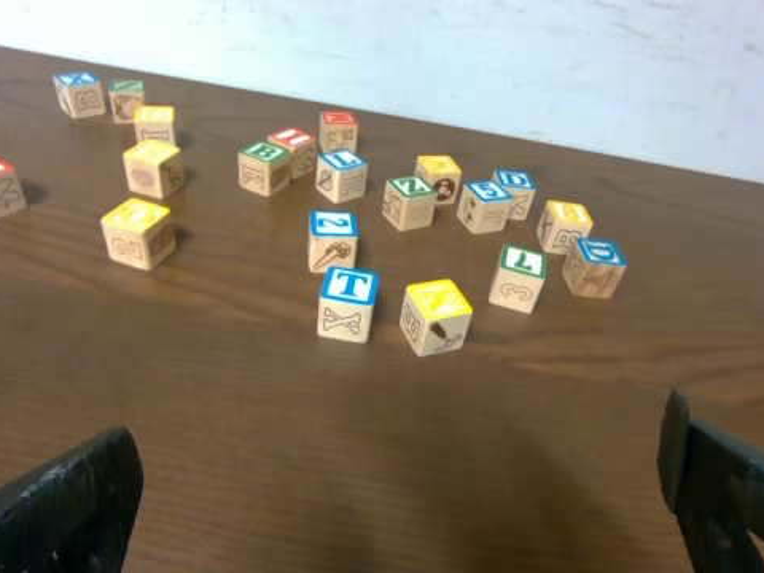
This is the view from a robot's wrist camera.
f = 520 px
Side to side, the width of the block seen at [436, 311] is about four centimetres.
